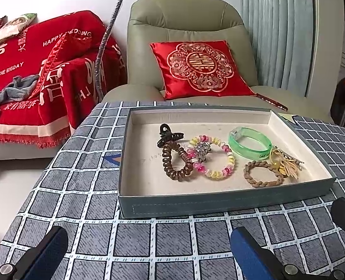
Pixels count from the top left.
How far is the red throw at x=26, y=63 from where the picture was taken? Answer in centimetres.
113.5 cm
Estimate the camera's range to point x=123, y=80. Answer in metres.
1.363 m
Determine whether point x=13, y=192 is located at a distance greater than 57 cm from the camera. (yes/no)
Yes
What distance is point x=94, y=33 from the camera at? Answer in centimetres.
119.3 cm
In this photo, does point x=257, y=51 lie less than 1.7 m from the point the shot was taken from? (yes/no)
Yes
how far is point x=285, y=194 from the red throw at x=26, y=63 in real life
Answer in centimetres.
170.7 cm
